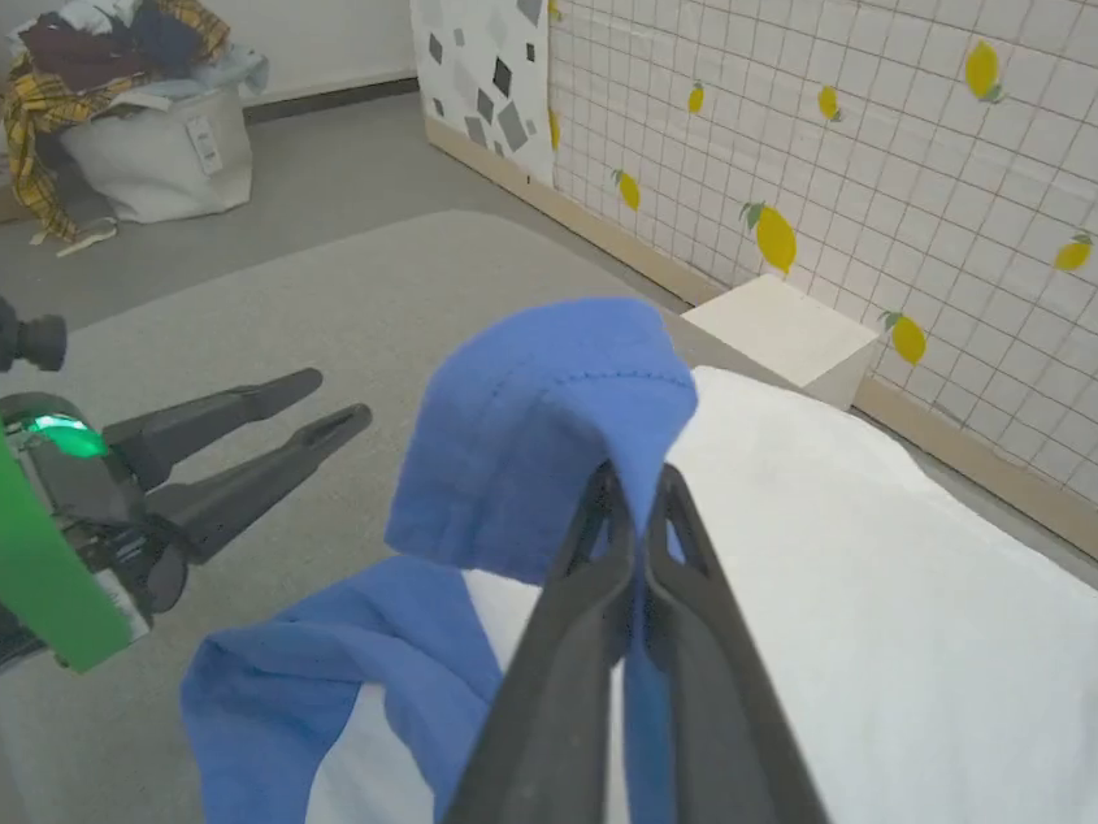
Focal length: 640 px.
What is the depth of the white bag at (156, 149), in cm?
132.8
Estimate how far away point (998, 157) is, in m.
0.74
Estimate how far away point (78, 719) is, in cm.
28.9
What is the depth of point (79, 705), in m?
0.29
